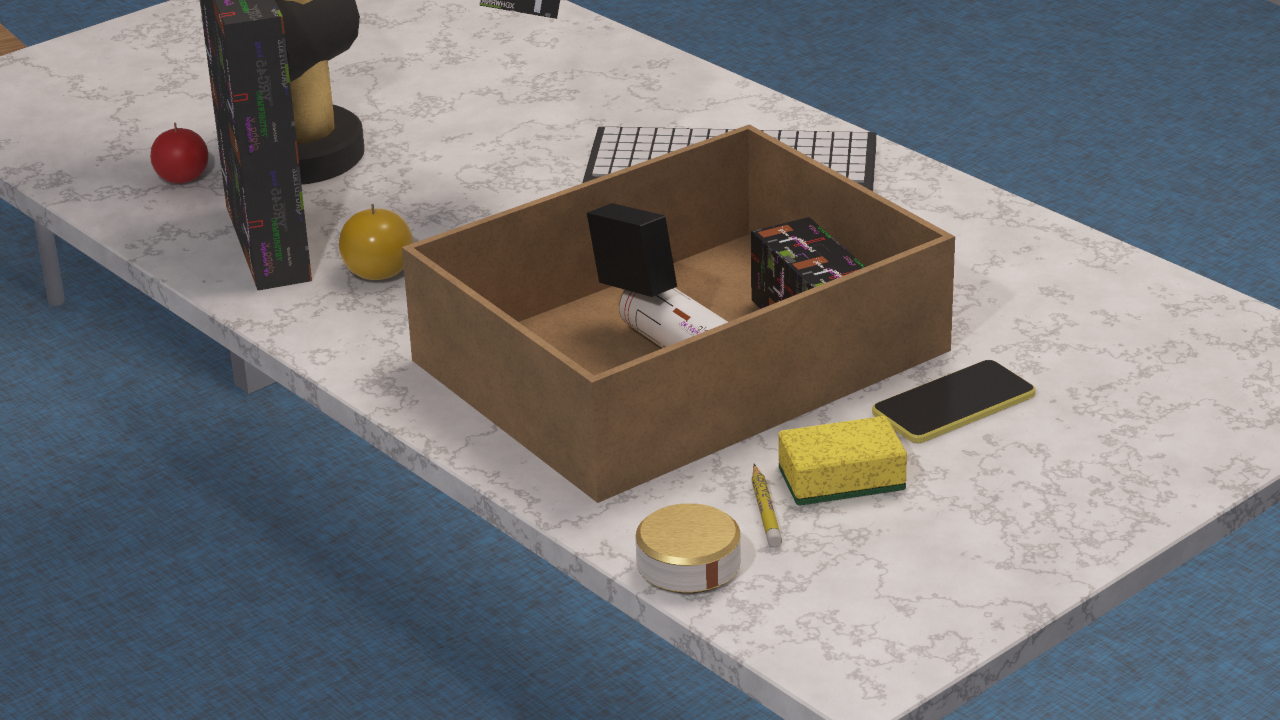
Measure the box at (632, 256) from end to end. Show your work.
Real size ≈ 8.1 cm
Edges: (624, 206), (639, 293)
Size in pixels = √((639 - 624)² + (293 - 206)²) = 88 px
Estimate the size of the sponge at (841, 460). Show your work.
Real size ≈ 10.7 cm
Edges: (779, 469), (905, 451)
Size in pixels = √((905 - 779)² + (469 - 451)²) = 127 px
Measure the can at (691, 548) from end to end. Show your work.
Real size ≈ 8.3 cm
Edges: (636, 548), (740, 548)
Size in pixels = 740 - 636 = 104 px
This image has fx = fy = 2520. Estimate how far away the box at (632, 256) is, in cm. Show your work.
Distance from the camera = focal length · real size / size in pixels = 2520 · 8.1 / 88 = 232.0 cm
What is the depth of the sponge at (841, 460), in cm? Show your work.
Distance from the camera = focal length · real size / size in pixels = 2520 · 10.7 / 127 = 212.3 cm
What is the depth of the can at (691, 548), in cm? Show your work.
Distance from the camera = focal length · real size / size in pixels = 2520 · 8.3 / 104 = 201.1 cm
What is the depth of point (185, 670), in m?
3.394
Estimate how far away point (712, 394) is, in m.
2.166
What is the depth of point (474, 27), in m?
3.004
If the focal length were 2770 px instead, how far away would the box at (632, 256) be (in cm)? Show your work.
Distance from the camera = focal length · real size / size in pixels = 2770 · 8.1 / 88 = 255.0 cm
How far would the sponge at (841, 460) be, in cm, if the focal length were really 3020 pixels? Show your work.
Distance from the camera = focal length · real size / size in pixels = 3020 · 10.7 / 127 = 254.4 cm
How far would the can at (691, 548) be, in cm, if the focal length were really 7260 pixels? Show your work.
Distance from the camera = focal length · real size / size in pixels = 7260 · 8.3 / 104 = 579.4 cm
